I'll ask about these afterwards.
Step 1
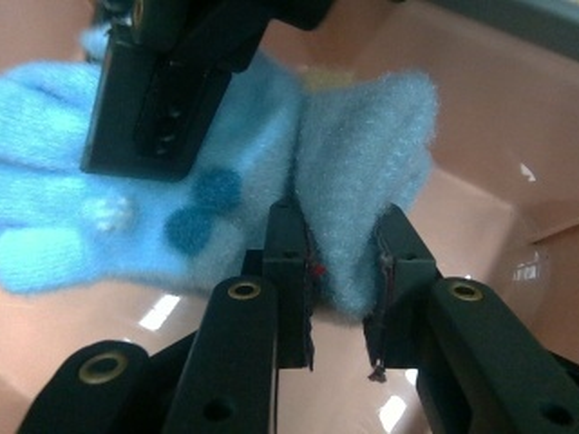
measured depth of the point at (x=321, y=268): 88 millimetres.
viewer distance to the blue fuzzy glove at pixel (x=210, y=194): 103 millimetres.
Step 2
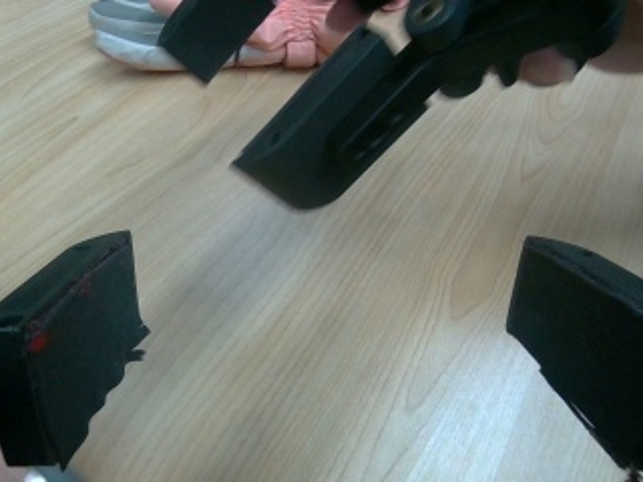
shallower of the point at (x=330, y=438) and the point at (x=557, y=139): The point at (x=330, y=438).
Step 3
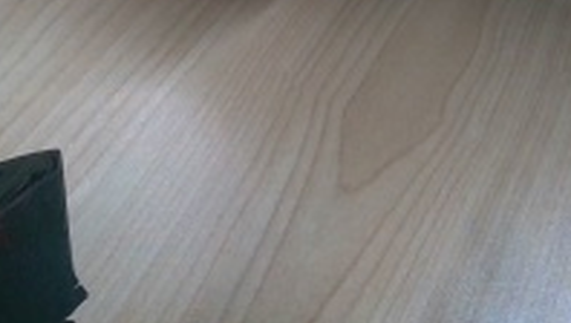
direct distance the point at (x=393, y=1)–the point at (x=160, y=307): 112 millimetres.
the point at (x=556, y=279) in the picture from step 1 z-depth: 145 millimetres.
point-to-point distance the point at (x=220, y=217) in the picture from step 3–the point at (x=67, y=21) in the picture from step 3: 77 millimetres.
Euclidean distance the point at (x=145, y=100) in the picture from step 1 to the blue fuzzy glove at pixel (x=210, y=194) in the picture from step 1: 30 millimetres.
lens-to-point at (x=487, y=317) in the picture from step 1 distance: 63 millimetres.
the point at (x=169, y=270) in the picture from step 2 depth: 241 millimetres.
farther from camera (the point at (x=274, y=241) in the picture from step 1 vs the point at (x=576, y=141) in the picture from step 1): The point at (x=576, y=141) in the picture from step 1.
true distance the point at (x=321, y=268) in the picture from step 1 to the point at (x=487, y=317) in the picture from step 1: 36 millimetres.
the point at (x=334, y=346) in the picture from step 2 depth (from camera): 230 millimetres.
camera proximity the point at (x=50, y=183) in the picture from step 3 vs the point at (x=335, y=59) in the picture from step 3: The point at (x=50, y=183) in the picture from step 3.
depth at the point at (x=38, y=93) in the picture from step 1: 94 millimetres.
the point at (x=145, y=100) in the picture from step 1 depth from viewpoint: 81 millimetres.
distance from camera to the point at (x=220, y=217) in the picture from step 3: 139 millimetres.
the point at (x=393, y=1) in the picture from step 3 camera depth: 184 millimetres.
